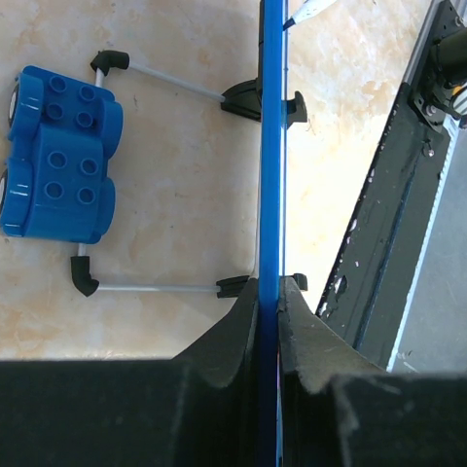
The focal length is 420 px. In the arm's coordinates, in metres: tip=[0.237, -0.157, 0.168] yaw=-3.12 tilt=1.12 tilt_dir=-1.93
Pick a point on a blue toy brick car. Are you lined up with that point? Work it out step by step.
Blue toy brick car: at (55, 190)
Spot straight below the gripper: (123, 286)
Offset right in the picture ≈ -0.050 m
Offset up in the picture ≈ 0.049 m
Picture right, in the arm's axes = (cos(yaw), sin(yaw)) = (cos(-3.12), sin(-3.12)) = (-1.000, -0.022)
Picture up, in the arm's axes = (-sin(yaw), cos(yaw)) = (0.022, -1.000)
Move = offset right · picture right + offset up · picture up = -0.050 · (-1.000, -0.022) + 0.049 · (0.022, -1.000) = (0.051, -0.048) m
Goal = tip + move = (0.237, -0.157) + (0.051, -0.048) = (0.288, -0.205) m
Distance to move = √(0.051² + (-0.048)²) = 0.070 m
Lined up (within 0.02 m)? 0.070 ≥ 0.02, so no
